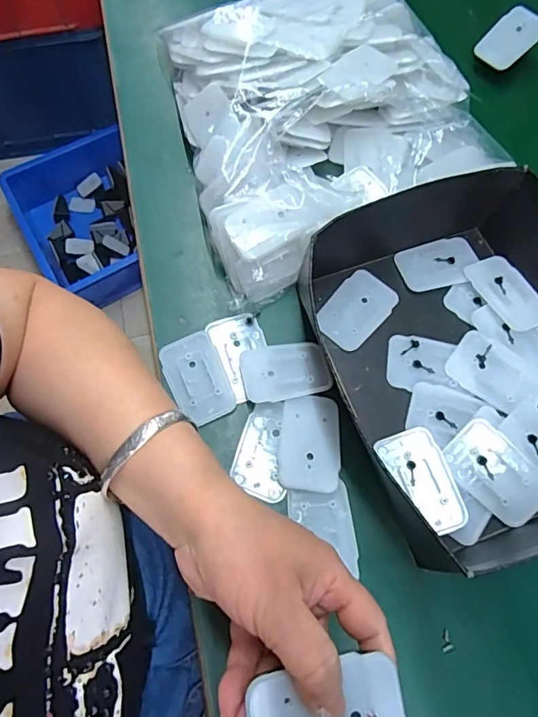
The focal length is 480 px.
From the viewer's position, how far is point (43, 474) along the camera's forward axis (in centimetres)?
24.8

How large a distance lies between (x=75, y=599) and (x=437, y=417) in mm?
268

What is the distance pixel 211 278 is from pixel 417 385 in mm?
190

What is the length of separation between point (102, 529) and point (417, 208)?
12.15 inches

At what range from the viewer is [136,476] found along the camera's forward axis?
0.27 metres

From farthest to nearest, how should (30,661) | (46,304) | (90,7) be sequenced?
(90,7)
(46,304)
(30,661)

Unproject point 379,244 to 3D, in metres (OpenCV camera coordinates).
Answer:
(0.093, -0.097, 0.403)

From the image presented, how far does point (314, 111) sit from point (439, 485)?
0.32 m

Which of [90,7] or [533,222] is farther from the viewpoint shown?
[90,7]

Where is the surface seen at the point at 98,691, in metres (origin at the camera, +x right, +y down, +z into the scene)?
(-0.089, 0.170, 0.264)

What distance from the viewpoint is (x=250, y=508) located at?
0.824ft

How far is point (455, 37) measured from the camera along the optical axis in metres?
0.67

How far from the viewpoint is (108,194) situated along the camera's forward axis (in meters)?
1.21

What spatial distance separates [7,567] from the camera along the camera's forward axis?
223 mm

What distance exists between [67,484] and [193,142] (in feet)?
1.02

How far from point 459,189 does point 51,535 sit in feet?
1.15

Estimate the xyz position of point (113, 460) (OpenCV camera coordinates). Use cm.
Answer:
(-8.5, 5.5, 26.8)

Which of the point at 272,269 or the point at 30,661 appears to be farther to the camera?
the point at 272,269

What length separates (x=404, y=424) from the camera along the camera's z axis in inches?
14.76

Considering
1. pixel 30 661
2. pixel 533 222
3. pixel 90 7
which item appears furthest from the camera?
pixel 90 7

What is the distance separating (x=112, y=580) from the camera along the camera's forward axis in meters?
0.28

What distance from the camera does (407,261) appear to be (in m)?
0.42

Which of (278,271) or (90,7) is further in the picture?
(90,7)
